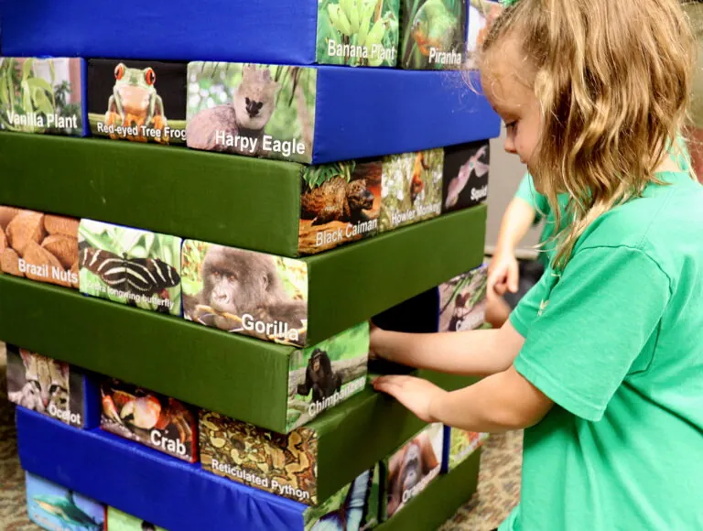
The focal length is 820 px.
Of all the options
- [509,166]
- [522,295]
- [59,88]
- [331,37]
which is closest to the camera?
[331,37]

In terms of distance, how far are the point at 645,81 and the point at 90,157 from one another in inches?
25.6

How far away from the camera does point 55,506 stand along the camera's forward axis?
1.22 m

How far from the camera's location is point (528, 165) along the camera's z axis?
733mm

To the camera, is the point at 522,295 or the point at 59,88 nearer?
the point at 59,88

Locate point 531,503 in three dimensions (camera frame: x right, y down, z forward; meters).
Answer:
(0.17, 0.23, 0.79)

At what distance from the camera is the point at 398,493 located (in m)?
1.16

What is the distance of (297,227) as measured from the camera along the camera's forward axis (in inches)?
33.3

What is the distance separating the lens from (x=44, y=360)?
1145 mm

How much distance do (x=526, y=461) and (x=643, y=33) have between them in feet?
1.35

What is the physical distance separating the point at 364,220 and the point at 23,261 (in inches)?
19.0

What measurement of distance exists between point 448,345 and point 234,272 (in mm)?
292

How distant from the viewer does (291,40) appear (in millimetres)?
821

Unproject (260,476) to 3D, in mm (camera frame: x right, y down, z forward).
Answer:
(-109, 252, 981)

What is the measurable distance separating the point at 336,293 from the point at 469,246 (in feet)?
1.22

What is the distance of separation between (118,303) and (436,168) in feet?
1.47

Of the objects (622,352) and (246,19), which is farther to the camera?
(246,19)

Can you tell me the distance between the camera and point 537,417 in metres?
0.74

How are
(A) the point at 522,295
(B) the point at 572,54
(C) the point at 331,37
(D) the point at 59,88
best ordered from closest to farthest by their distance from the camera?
(B) the point at 572,54 → (C) the point at 331,37 → (D) the point at 59,88 → (A) the point at 522,295

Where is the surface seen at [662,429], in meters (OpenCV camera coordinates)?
(0.28, 0.15, 0.73)

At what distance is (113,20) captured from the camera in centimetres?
95

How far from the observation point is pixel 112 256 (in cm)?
101

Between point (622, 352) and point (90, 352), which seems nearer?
point (622, 352)
